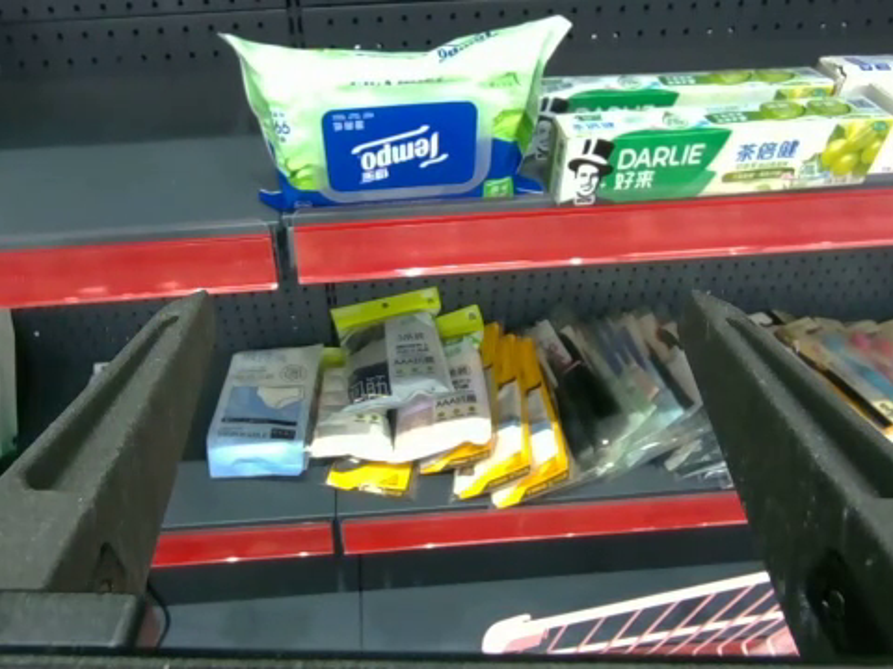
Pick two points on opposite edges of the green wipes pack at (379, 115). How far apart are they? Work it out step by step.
Actual span ~ 17.0 cm
Edges: (258, 122), (537, 106)
Apparent span = sqrt((537 - 258)**2 + (122 - 106)**2) = 279 px
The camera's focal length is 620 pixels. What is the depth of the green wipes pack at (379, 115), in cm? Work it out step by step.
Distance = focal length * actual span / apparent span = 620 * 17.0 / 279 = 37.8 cm
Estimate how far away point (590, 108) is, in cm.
41.6
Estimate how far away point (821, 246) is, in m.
0.438
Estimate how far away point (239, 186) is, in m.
0.452
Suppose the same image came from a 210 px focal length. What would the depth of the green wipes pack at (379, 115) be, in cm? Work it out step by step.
Distance = focal length * actual span / apparent span = 210 * 17.0 / 279 = 12.8 cm
